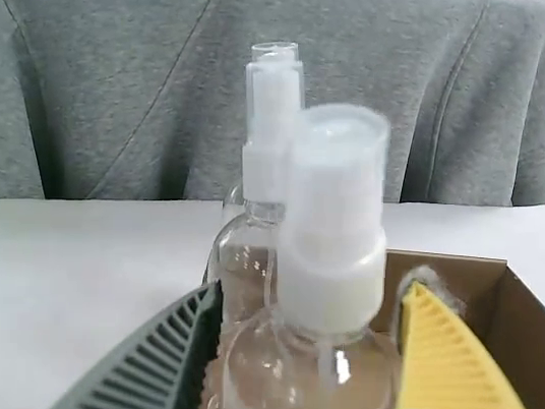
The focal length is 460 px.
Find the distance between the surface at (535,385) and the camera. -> 21.4 cm.
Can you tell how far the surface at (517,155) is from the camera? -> Somewhere near 43.0 cm.
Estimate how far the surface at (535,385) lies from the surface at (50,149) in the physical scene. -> Estimated: 39.0 cm.
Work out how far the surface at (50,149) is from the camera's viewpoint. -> Depth: 40.1 cm.
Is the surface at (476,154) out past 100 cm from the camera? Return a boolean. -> false
